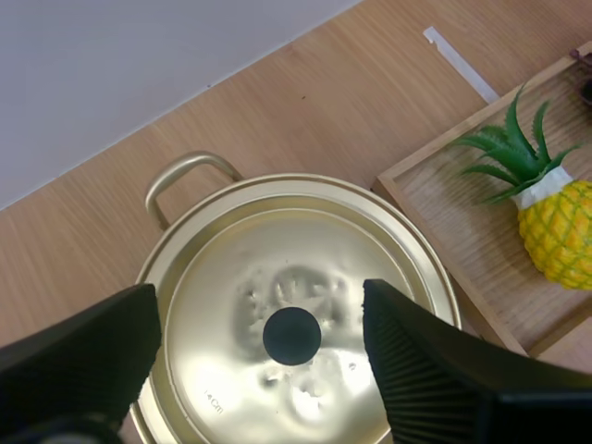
* **lid position in the image:** (278, 268)
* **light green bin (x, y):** Not in the image.
* **black knob (x, y):** (293, 336)
